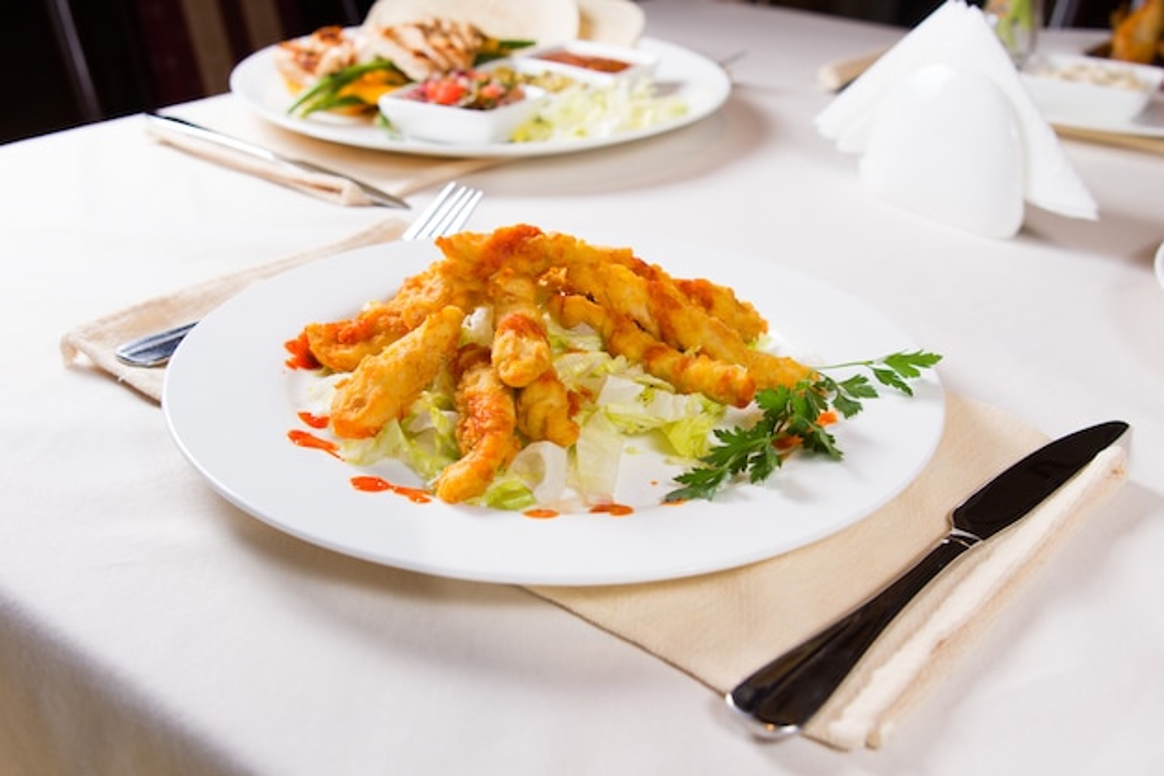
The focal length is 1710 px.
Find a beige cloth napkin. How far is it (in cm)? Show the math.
Position in the image: (798, 577)
Opposite edges: (62, 347), (999, 607)
Size in the image = sqrt((999 - 62)^2 + (607 - 347)^2) = 972 px
Actual size: about 31.7 cm
Distance from the camera = focal length * actual size / size in the image = 1710 * 31.7 / 972 = 55.8 cm
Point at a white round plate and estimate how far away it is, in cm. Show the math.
Position in the image: (514, 546)
Opposite edges: (168, 423), (926, 456)
Size in the image = sqrt((926 - 168)^2 + (456 - 423)^2) = 759 px
Actual size: about 25.8 cm
Distance from the camera = focal length * actual size / size in the image = 1710 * 25.8 / 759 = 58.1 cm
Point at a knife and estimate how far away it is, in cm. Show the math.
Position in the image: (859, 629)
Opposite edges: (744, 719), (1120, 421)
Size in the image = sqrt((1120 - 744)^2 + (719 - 421)^2) = 480 px
Actual size: about 15.1 cm
Distance from the camera = focal length * actual size / size in the image = 1710 * 15.1 / 480 = 53.8 cm
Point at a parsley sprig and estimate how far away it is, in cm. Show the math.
Position in the image: (796, 423)
Opposite edges: (666, 497), (936, 354)
Size in the image = sqrt((936 - 666)^2 + (497 - 354)^2) = 306 px
Actual size: about 10.9 cm
Distance from the camera = focal length * actual size / size in the image = 1710 * 10.9 / 306 = 60.9 cm
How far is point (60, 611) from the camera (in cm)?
54.7
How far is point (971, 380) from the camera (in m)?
0.720
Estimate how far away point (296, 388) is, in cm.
63.9
